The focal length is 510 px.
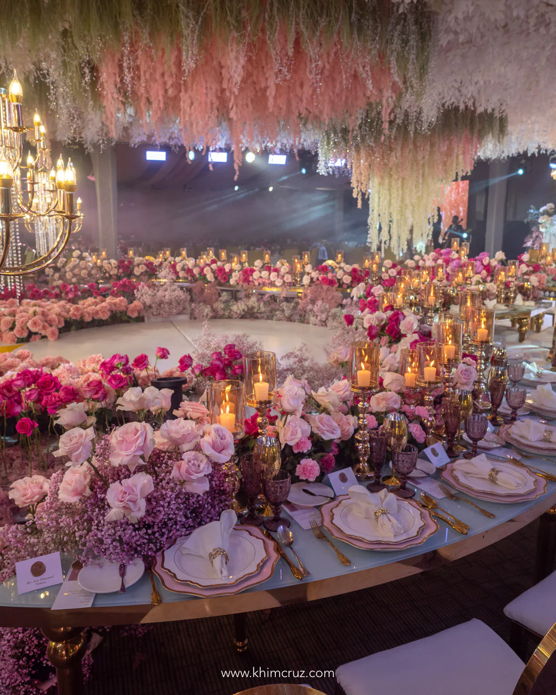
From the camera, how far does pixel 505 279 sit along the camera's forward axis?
4559 millimetres

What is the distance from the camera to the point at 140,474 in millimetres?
1086

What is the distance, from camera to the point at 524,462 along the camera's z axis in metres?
1.68

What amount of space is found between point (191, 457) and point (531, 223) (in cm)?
1252

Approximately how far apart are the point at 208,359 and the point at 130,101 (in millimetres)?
1943

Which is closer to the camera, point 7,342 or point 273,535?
point 273,535

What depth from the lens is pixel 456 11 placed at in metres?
2.43

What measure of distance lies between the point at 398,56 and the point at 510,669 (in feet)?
9.23

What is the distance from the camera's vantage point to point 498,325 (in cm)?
469

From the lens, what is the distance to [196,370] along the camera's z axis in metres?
2.35

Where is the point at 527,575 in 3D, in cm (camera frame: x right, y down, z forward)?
(107, 97, 217)

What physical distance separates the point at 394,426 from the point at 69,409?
0.89 metres

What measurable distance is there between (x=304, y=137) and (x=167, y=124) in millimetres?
1744

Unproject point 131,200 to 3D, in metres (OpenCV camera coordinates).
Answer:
(-4.06, -4.06, 14.02)

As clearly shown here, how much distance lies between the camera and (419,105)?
3.80 meters

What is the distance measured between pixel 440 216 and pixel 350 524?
12.7m

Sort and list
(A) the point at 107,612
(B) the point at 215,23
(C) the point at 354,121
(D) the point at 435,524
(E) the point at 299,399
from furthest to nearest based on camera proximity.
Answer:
1. (C) the point at 354,121
2. (B) the point at 215,23
3. (E) the point at 299,399
4. (D) the point at 435,524
5. (A) the point at 107,612

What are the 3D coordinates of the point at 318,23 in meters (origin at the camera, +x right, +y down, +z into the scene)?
(0.20, -1.61, 2.52)

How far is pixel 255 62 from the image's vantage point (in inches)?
108

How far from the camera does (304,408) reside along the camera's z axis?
5.67 ft

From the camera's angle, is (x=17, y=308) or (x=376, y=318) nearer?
(x=376, y=318)

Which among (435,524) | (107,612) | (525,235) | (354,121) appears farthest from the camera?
(525,235)

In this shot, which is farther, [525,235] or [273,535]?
[525,235]
